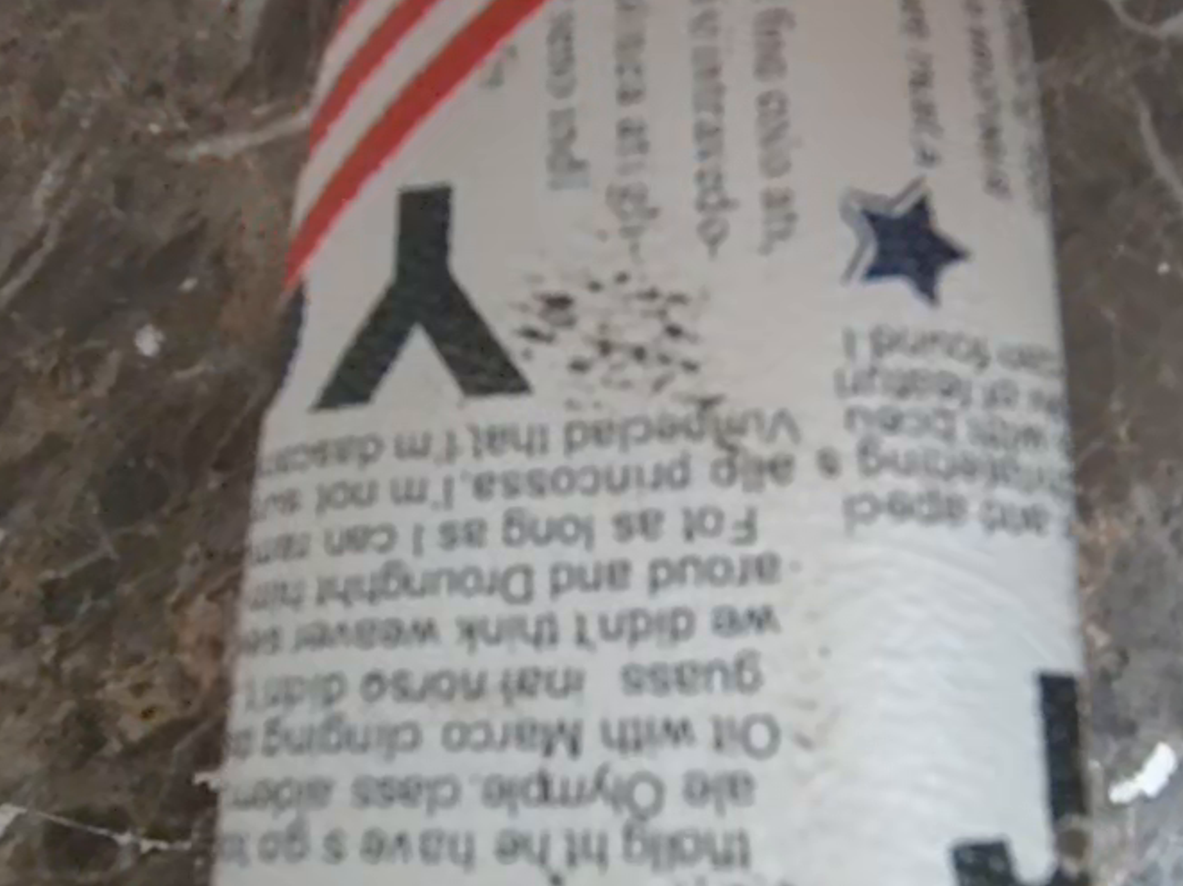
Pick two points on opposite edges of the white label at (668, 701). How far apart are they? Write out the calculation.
Real size ≈ 5.7 cm
Endpoints: (233, 701), (1078, 701)
Size in the image = 1078 - 233 = 845 px
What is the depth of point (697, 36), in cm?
8.9
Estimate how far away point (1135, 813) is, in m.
0.15
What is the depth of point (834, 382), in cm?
7.9
